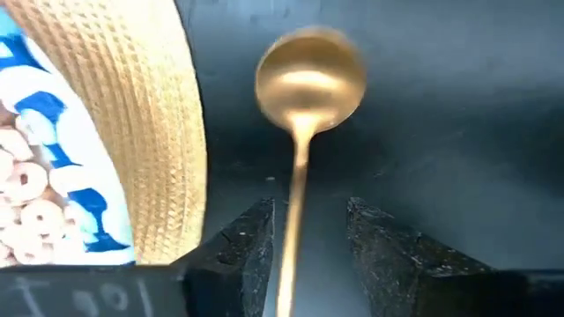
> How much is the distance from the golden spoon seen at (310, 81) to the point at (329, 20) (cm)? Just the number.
2.3
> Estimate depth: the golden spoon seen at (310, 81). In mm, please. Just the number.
112
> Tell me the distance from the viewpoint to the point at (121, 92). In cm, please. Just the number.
11.6
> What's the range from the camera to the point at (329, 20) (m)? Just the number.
0.107
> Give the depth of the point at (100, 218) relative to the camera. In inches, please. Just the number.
3.3
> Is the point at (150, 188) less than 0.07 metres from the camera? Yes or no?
No.
